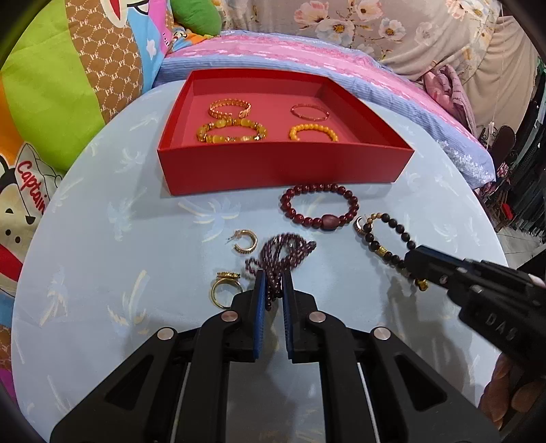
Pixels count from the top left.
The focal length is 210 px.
Is the spot at (314, 133) nearer than 60 cm to the camera or not?
Answer:
yep
How much more distant from the viewpoint is the spot at (187, 179) than the spot at (231, 370) (centimeters)?
Answer:
The spot at (187, 179) sits deeper in the scene than the spot at (231, 370), by 5.3 cm.
What's the distance to the spot at (388, 74) from the camera position (centimeters)?
Answer:
The camera is separated from the spot at (388, 74) by 78.2 cm.
which one closer to camera, the spot at (200, 139) or the spot at (134, 323)?
Answer:
In this photo, of the spot at (200, 139) and the spot at (134, 323), the one closer to the camera is the spot at (134, 323).
Is the spot at (365, 180) at less than 10 cm from the camera?
Answer:
nope
